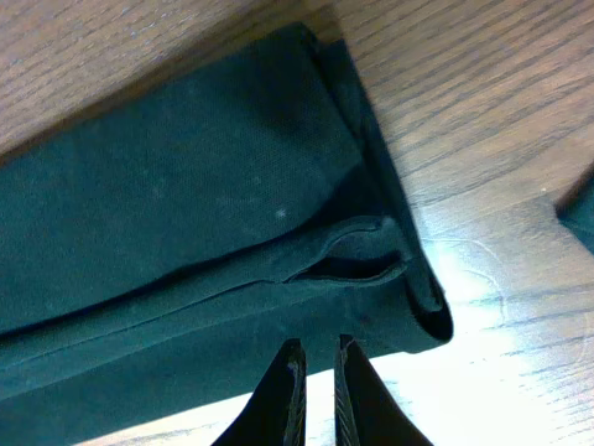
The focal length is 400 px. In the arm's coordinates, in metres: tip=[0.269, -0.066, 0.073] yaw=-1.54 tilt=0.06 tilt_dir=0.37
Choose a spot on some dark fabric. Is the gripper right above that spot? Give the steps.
Dark fabric: at (192, 234)
Spot straight below the gripper: (321, 236)
Offset right in the image ≈ -0.055 m
Offset up in the image ≈ -0.001 m
Image right, in the arm's axes = (cos(yaw), sin(yaw)) = (cos(-1.54), sin(-1.54)) = (0.031, -1.000)
Image up, in the arm's axes = (-sin(yaw), cos(yaw)) = (1.000, 0.031)
Move = offset right × image right + offset up × image up = -0.055 × (0.031, -1.000) + (-0.001) × (1.000, 0.031) = (-0.003, 0.055) m
New position = tip + move = (0.269, -0.066) + (-0.003, 0.055) = (0.266, -0.011) m
Distance to move = √((-0.003)² + 0.055²) = 0.055 m
Lined up (within 0.02 m)? 0.055 ≥ 0.02, so no
